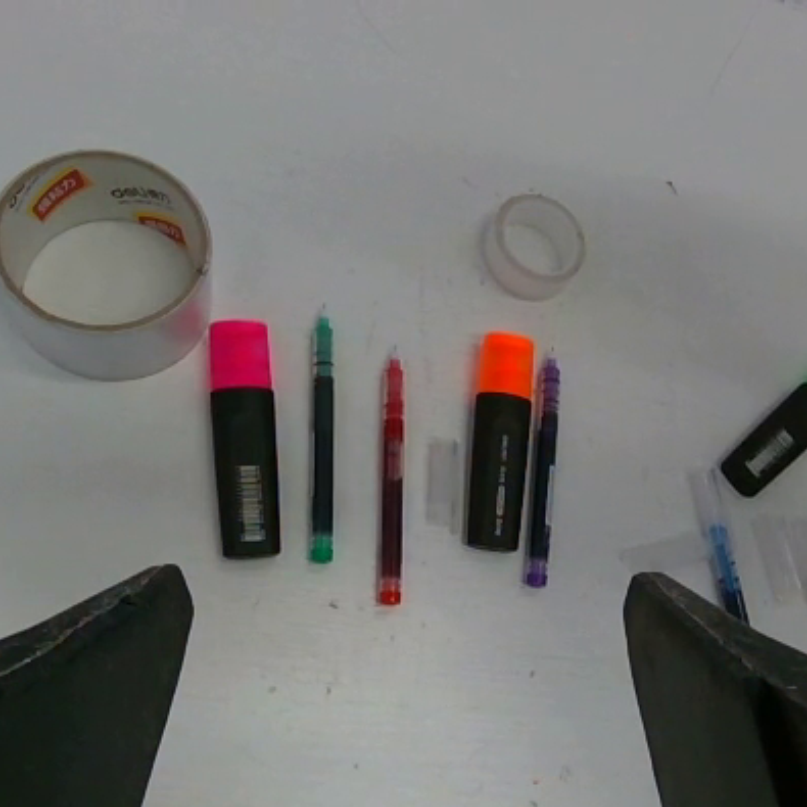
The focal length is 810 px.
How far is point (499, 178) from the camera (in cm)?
42.9
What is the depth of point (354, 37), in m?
0.430
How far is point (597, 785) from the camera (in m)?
0.355
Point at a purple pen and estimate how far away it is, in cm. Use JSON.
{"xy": [550, 376], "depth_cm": 39.7}
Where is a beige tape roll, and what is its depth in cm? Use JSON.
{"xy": [64, 193], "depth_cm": 33.8}
